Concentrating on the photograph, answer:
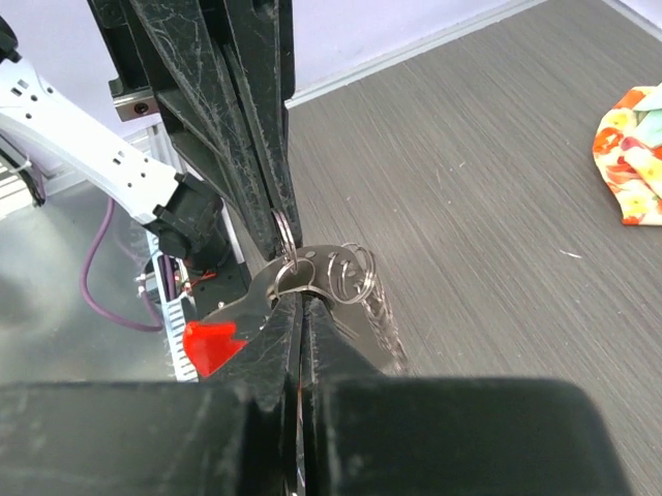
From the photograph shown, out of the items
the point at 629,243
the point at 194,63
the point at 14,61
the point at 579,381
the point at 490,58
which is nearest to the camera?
the point at 194,63

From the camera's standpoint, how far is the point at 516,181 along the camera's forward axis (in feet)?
2.01

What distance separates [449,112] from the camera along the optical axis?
69.2 centimetres

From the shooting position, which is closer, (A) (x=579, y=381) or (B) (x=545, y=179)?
(A) (x=579, y=381)

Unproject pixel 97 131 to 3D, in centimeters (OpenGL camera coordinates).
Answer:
(-23.9, 11.9, -44.6)

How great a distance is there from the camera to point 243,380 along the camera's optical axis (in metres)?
0.08

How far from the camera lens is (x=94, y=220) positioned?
694 mm

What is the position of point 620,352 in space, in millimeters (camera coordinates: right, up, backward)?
(308, -112, -487)

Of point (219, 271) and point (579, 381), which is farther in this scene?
point (219, 271)

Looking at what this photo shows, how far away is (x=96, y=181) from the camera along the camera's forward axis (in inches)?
18.23

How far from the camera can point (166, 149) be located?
29.49 inches

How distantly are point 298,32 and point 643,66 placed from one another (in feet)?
1.73

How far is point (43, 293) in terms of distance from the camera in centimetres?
63.8

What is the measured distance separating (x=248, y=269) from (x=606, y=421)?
445mm

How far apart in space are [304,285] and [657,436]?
0.47 meters

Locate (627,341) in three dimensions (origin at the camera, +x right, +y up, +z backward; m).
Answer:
(0.319, -0.101, -0.491)

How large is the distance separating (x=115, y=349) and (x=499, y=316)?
0.48m

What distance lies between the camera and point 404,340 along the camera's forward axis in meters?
0.53

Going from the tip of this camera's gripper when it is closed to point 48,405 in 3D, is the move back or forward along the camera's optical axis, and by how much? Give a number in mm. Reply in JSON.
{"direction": "back", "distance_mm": 116}

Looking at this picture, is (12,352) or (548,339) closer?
(548,339)

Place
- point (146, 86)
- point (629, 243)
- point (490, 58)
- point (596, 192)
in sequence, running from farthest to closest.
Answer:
1. point (490, 58)
2. point (596, 192)
3. point (629, 243)
4. point (146, 86)

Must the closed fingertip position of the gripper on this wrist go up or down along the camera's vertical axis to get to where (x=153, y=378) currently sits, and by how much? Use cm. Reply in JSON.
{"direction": "down", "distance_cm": 14.4}

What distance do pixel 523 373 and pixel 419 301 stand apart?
0.451 feet

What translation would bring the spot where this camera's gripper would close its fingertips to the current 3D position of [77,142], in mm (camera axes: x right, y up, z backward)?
(-243, 126, -284)

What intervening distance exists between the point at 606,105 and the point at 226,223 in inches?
22.35

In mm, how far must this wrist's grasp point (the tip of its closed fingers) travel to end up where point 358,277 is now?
33

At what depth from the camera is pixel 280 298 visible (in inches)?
5.91
